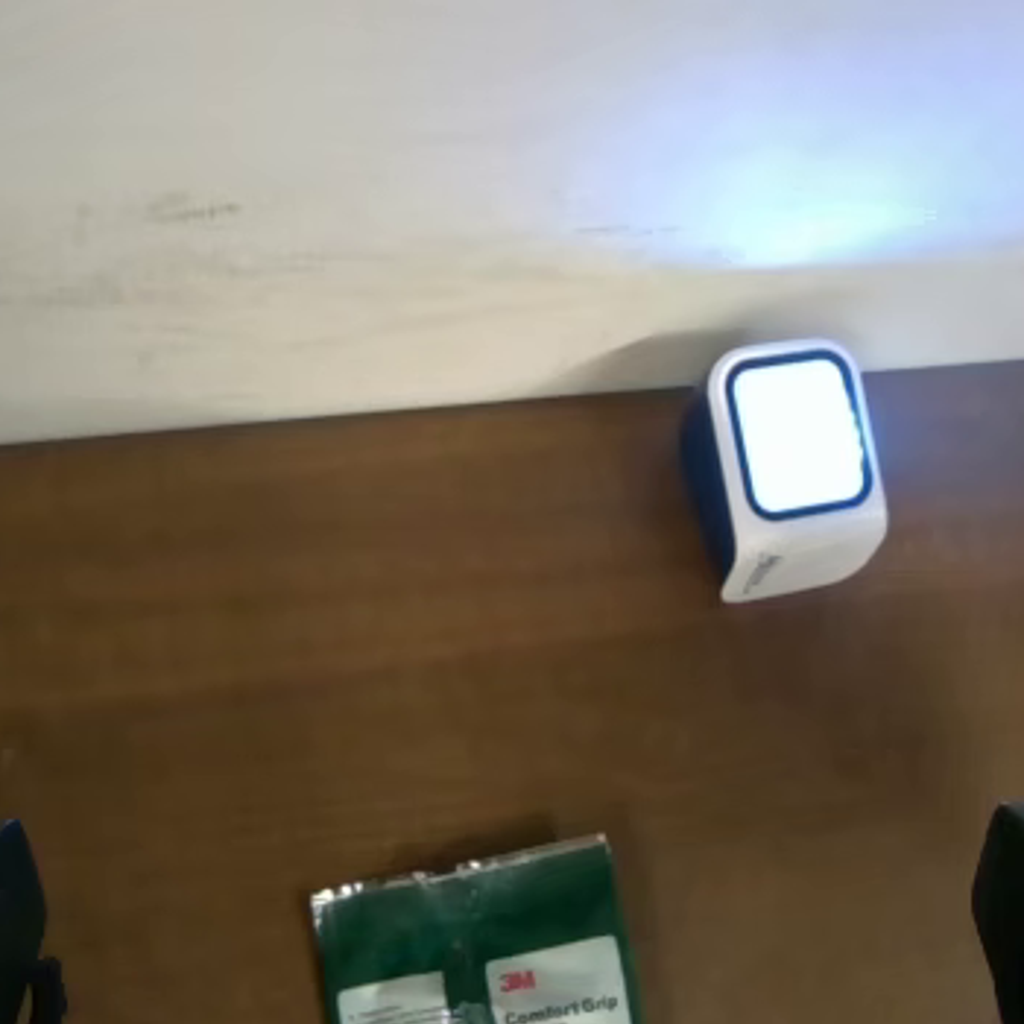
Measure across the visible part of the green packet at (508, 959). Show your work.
Actual size ≈ 14.0 cm
Opposite edges: (325, 987), (626, 942)
Apparent size = sqrt((626 - 325)^2 + (987 - 942)^2) = 304 px
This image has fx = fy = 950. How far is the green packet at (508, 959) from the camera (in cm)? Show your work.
Distance from the camera = focal length * actual size / apparent size = 950 * 14.0 / 304 = 43.8 cm
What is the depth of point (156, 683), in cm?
48.3
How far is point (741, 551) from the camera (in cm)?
49.1
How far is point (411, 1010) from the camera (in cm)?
43.0
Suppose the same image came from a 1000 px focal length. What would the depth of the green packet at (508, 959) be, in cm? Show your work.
Distance from the camera = focal length * actual size / apparent size = 1000 * 14.0 / 304 = 46.1 cm
